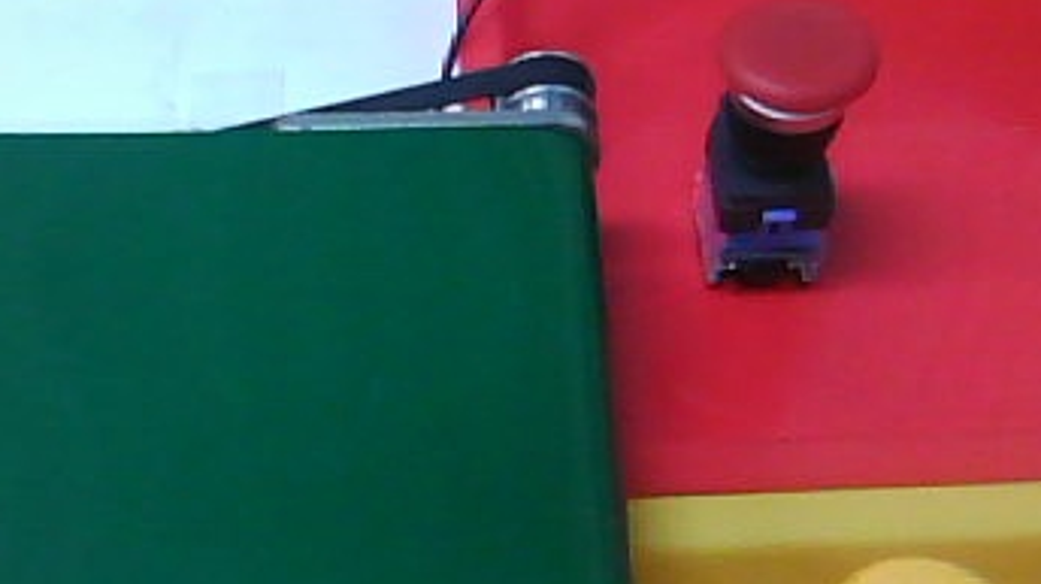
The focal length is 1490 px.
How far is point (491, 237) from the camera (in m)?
0.342
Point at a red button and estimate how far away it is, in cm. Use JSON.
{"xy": [803, 55], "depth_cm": 35.8}
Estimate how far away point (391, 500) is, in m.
0.303
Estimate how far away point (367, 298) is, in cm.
33.5
